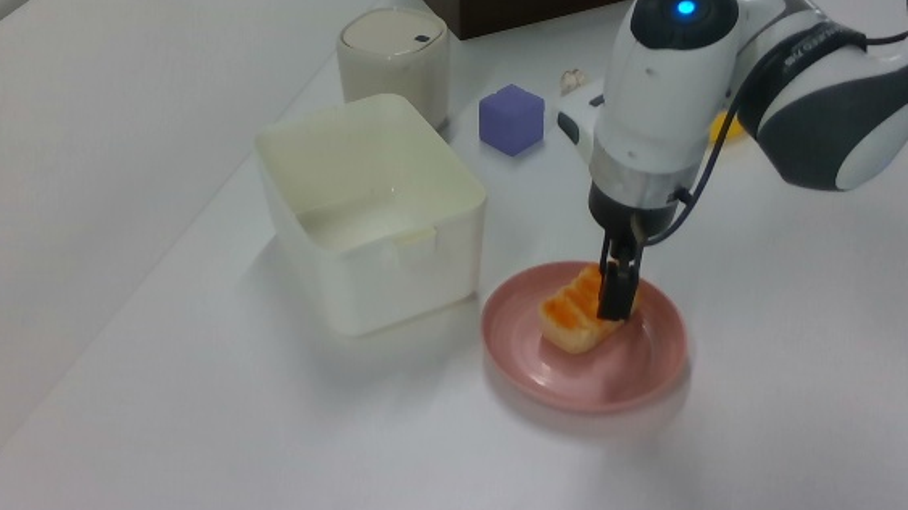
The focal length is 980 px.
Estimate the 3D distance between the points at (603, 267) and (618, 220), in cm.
7.1
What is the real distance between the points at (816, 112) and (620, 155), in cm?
14.5
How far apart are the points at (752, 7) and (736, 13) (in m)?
0.033
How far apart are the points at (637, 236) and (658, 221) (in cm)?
2.3
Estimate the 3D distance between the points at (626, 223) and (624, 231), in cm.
1.1
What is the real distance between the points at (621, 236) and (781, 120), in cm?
18.9
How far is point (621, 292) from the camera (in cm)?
84.5
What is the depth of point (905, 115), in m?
0.664
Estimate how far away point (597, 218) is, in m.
0.843
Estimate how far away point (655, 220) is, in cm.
81.4
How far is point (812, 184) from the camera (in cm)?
69.8
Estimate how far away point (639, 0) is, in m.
0.688
